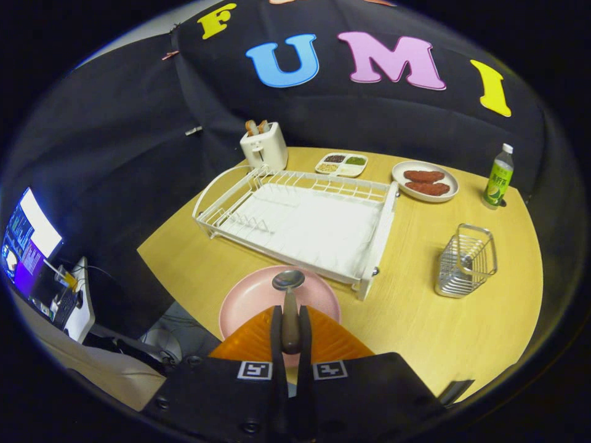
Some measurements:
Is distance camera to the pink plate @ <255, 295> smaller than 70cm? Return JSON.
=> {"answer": true}
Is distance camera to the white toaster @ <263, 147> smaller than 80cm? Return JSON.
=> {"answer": true}
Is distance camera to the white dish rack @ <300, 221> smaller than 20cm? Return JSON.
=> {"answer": false}
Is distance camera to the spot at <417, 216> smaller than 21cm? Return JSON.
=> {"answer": false}
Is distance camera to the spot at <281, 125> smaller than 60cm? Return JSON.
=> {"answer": false}
